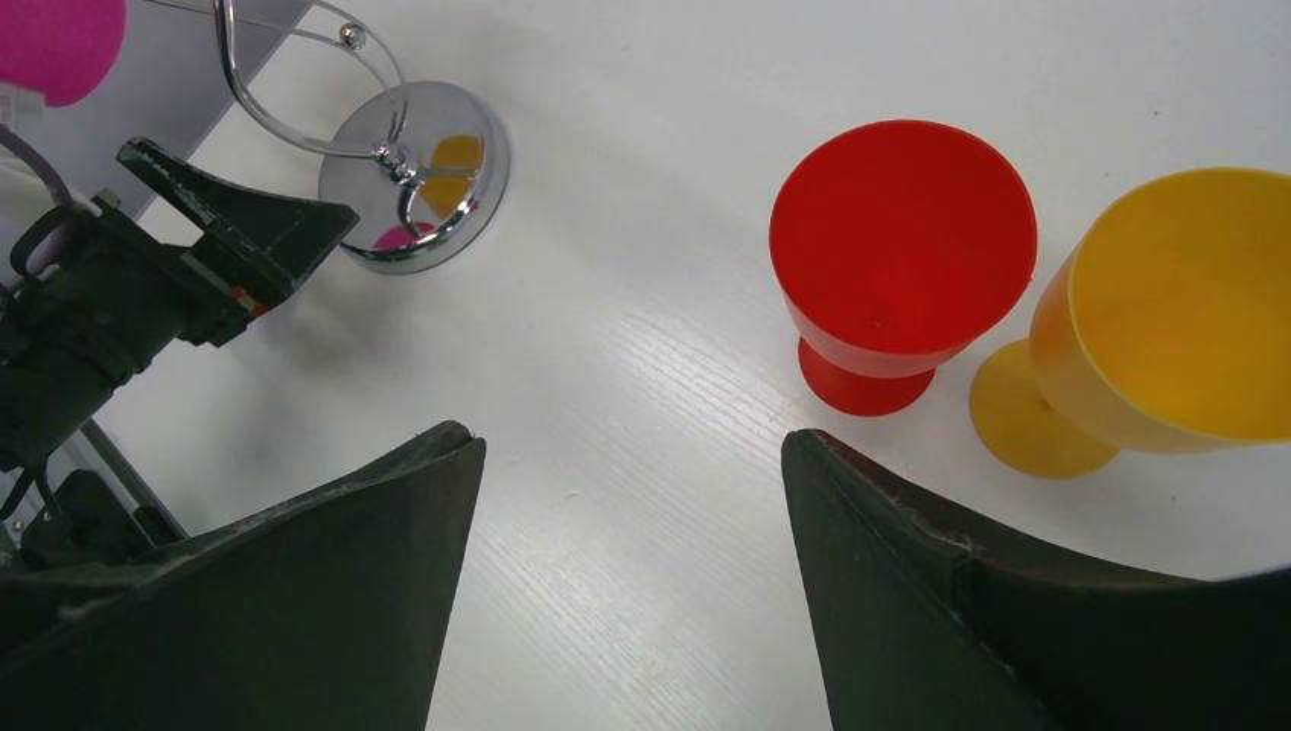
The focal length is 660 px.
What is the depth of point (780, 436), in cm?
37.1
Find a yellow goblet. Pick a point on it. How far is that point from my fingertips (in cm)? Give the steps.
Where the fingertips would meet: pixel (629, 443), depth ≈ 14.9 cm
Yellow goblet: pixel (1150, 366), depth ≈ 25.0 cm
Forward = object depth - fingertip depth = 25.0 - 14.9 = 10.1 cm
Right of the fingertips ≈ 19.9 cm
Down from the fingertips ≈ -1.7 cm
Straight-line distance = √(forward² + right² + down²) = √(10.1² + 19.9² + (-1.7)²) = 22.4 cm
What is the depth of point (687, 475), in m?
0.379
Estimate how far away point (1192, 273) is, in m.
0.223
